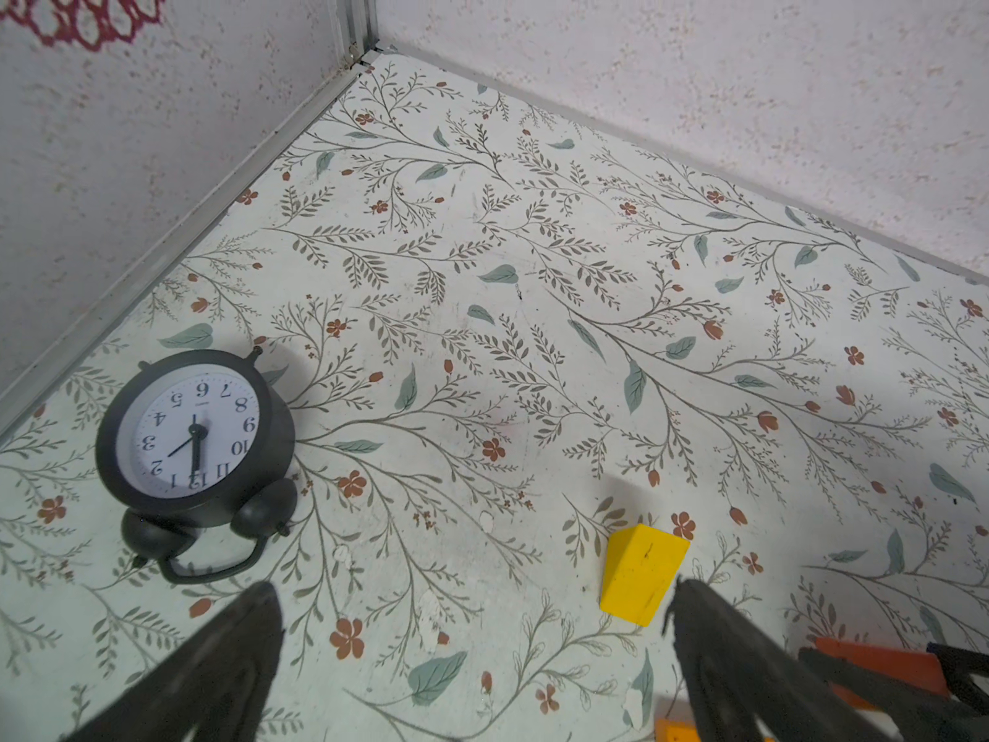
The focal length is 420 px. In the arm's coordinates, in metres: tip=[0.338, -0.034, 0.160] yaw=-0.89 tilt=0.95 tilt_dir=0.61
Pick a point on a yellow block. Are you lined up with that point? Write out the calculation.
Yellow block: at (646, 552)
Spot straight below the gripper: (451, 602)
Gap right in the image ≈ 0.104 m
Gap up in the image ≈ 0.022 m
Image right, in the arm's axes = (cos(yaw), sin(yaw)) = (cos(-0.89), sin(-0.89)) = (0.629, -0.777)
Image up, in the arm's axes = (-sin(yaw), cos(yaw)) = (0.777, 0.629)
Move = gap right × image right + gap up × image up = 0.104 × (0.629, -0.777) + 0.022 × (0.777, 0.629) = (0.083, -0.067) m
Goal = tip + move = (0.338, -0.034) + (0.083, -0.067) = (0.421, -0.101) m
Length of the move = √(0.083² + (-0.067)²) = 0.107 m
Lined up (within 0.02 m)? 0.107 ≥ 0.02, so no
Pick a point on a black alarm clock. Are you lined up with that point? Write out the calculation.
Black alarm clock: at (197, 426)
Spot straight below the gripper: (451, 602)
Gap right in the image ≈ -0.141 m
Gap up in the image ≈ 0.081 m
Image right, in the arm's axes = (cos(yaw), sin(yaw)) = (cos(-0.89), sin(-0.89)) = (0.629, -0.777)
Image up, in the arm's axes = (-sin(yaw), cos(yaw)) = (0.777, 0.629)
Move = gap right × image right + gap up × image up = -0.141 × (0.629, -0.777) + 0.081 × (0.777, 0.629) = (-0.026, 0.161) m
Goal = tip + move = (0.338, -0.034) + (-0.026, 0.161) = (0.312, 0.127) m
Length of the move = √((-0.026)² + 0.161²) = 0.163 m
Lined up (within 0.02 m)? 0.163 ≥ 0.02, so no
